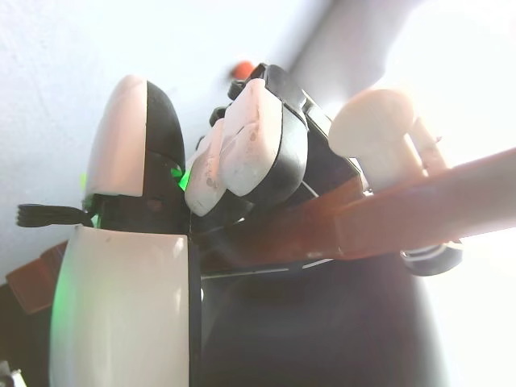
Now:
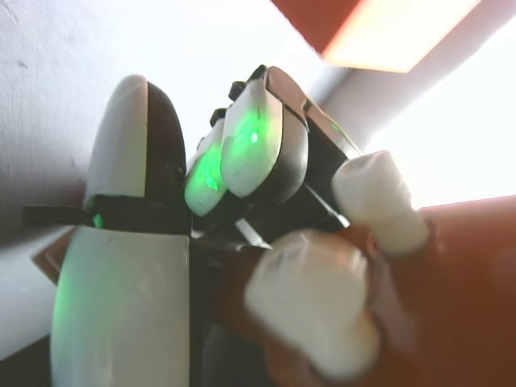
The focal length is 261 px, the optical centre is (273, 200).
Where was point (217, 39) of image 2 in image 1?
out of view
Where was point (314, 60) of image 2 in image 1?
out of view
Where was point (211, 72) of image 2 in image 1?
out of view
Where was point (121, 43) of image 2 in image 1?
out of view
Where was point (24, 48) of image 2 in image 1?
out of view
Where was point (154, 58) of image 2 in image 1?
out of view
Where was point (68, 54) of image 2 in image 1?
out of view
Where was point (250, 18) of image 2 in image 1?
out of view
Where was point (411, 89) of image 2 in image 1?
out of view
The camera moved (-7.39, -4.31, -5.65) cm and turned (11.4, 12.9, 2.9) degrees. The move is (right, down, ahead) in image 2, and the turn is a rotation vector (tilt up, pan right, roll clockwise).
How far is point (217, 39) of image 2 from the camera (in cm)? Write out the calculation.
In image 1: out of view, so can't triangulate
Depth by eye ≈ 18.6 cm
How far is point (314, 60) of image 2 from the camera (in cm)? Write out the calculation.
In image 1: out of view, so can't triangulate
Depth by eye ≈ 30.0 cm
